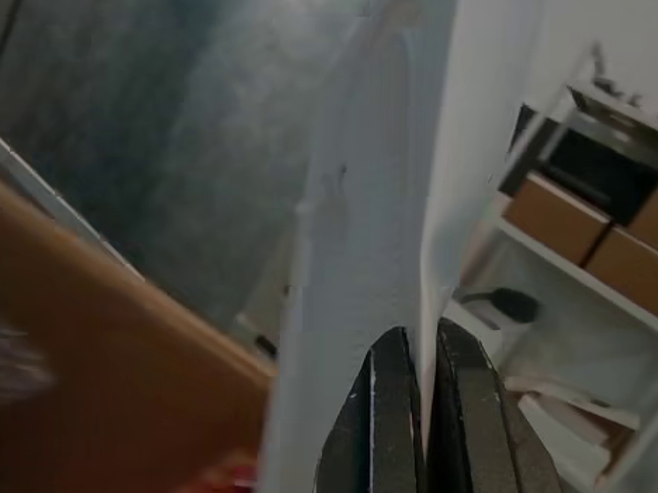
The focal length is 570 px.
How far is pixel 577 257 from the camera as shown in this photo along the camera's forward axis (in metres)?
1.11

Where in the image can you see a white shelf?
[602, 287]

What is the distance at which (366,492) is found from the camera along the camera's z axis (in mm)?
64

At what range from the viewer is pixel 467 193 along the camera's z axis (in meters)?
0.10

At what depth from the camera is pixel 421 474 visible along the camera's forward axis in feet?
0.21

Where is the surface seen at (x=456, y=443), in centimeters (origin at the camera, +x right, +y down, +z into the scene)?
(1.6, 2.5, 7.1)

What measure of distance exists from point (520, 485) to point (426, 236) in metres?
0.04

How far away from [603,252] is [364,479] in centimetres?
115.5

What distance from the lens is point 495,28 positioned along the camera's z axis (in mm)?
101

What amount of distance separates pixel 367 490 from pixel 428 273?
3.7cm

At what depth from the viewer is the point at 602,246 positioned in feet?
3.57

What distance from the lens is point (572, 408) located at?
1.09 metres

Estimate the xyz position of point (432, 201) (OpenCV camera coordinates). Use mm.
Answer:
(17, -7, 93)

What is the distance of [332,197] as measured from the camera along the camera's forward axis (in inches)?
7.02
